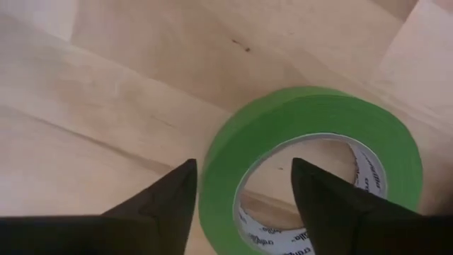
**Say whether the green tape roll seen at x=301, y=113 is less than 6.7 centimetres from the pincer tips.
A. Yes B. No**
A

